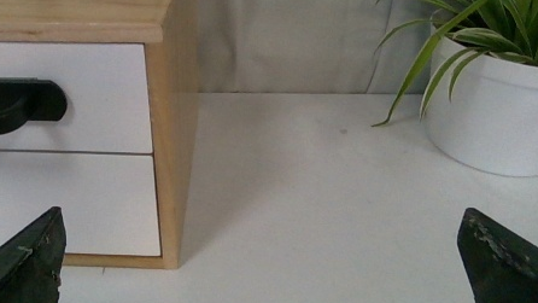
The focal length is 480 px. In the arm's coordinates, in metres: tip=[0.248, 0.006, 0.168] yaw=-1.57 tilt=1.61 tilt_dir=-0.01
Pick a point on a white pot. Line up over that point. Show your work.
White pot: pixel (514, 111)
Going straight down, the gripper lands: below the picture
Gap right in the picture ≈ 0.276 m
Gap up in the picture ≈ 0.321 m
Picture right, in the arm's axes = (cos(yaw), sin(yaw)) = (cos(-1.57), sin(-1.57)) = (0.001, -1.000)
Picture up, in the arm's axes = (-sin(yaw), cos(yaw)) = (1.000, 0.001)
Move = gap right × picture right + gap up × picture up = 0.276 × (0.001, -1.000) + 0.321 × (1.000, 0.001) = (0.321, -0.276) m
Target = tip + move = (0.248, 0.006) + (0.321, -0.276) = (0.569, -0.270) m
Length of the move = √(0.321² + (-0.276)²) = 0.423 m
Lined up before moving (within 0.02 m)? 0.423 ≥ 0.02, so no
